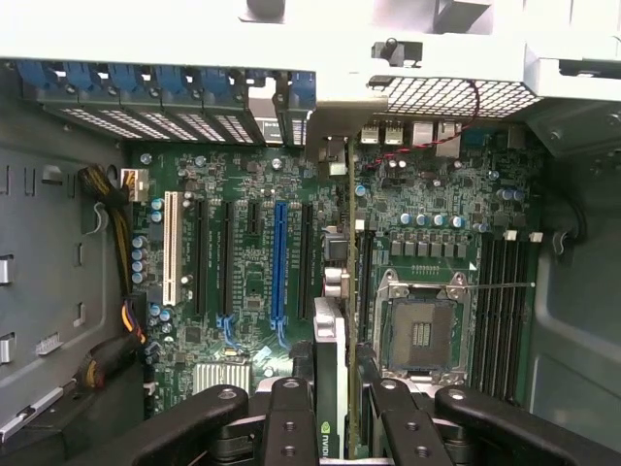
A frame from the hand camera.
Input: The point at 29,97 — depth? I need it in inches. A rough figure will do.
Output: 7 inches
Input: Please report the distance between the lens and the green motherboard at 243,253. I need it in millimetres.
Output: 298 millimetres
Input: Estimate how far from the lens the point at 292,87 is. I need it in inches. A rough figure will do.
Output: 7 inches
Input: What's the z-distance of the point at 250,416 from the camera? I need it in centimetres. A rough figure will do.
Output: 10 centimetres
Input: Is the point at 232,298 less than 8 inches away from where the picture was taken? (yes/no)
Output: no
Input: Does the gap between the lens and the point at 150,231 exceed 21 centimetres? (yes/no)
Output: yes
